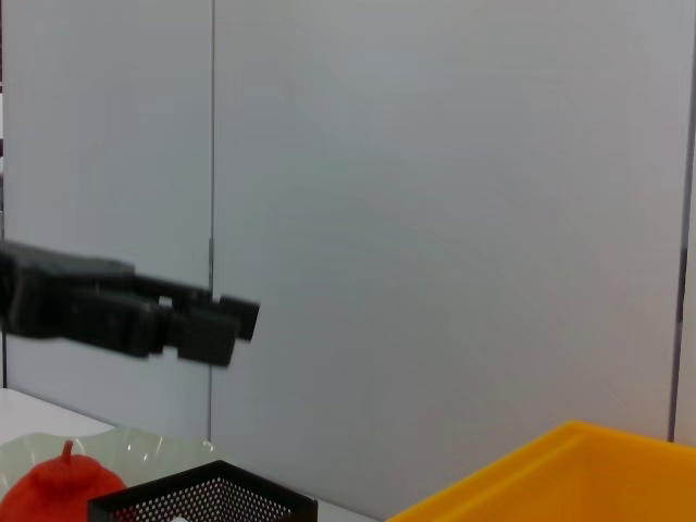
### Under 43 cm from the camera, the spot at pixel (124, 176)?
nope

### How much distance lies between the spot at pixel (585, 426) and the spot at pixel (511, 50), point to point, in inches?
roughly 9.4 in

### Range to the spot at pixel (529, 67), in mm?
roughly 426 mm

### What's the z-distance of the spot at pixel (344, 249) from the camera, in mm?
roughly 521 mm

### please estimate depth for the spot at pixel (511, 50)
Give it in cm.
roughly 43.2 cm

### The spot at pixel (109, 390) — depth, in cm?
roughly 72.5 cm

